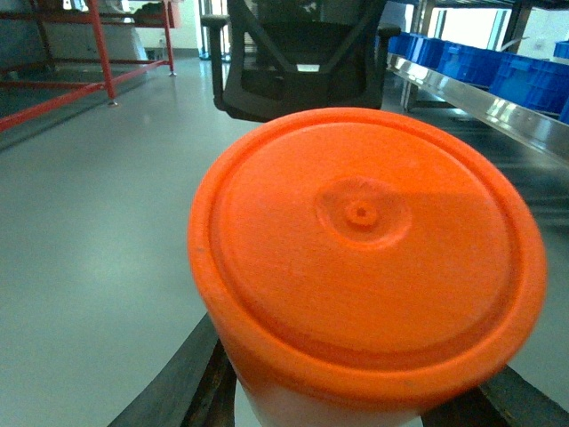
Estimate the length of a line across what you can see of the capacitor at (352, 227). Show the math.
True size: about 5.7 cm
Endpoints: (299, 113), (436, 406)
Apparent size = sqrt((436 - 299)^2 + (406 - 113)^2) = 323 px
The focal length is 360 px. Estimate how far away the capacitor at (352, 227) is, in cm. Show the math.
Depth = focal length * true size / apparent size = 360 * 5.7 / 323 = 6.4 cm
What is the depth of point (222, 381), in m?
0.073
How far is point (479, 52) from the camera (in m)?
1.537
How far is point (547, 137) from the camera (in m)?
1.075
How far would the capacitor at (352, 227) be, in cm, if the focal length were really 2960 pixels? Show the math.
Depth = focal length * true size / apparent size = 2960 * 5.7 / 323 = 52.2 cm
